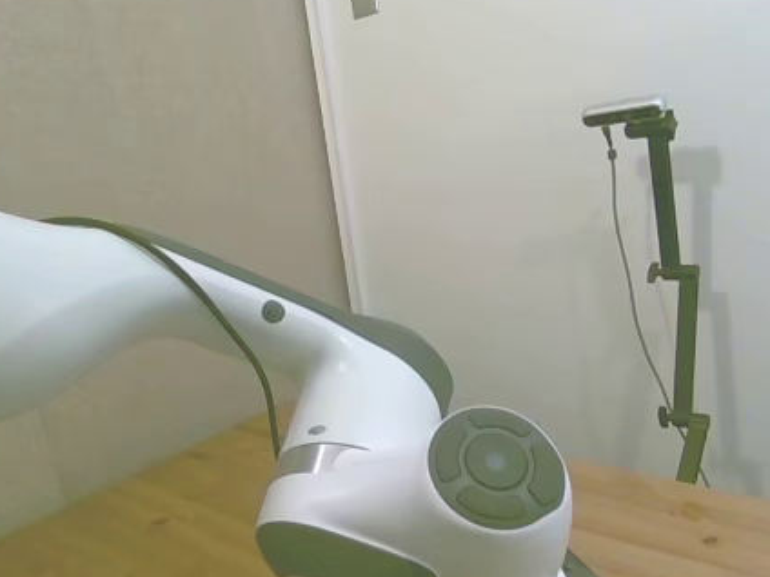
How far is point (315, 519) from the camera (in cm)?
37.8
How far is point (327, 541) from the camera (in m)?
0.374
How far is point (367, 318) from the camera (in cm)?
46.0
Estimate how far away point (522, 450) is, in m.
0.363
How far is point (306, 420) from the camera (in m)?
0.429
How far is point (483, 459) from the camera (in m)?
0.356
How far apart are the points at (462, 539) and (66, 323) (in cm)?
21.7
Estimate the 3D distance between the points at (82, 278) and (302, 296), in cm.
13.6
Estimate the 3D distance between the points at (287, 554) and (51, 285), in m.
0.183
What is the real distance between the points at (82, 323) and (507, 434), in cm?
21.8
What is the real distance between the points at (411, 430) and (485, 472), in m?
0.080
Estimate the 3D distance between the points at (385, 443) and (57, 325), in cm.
18.4
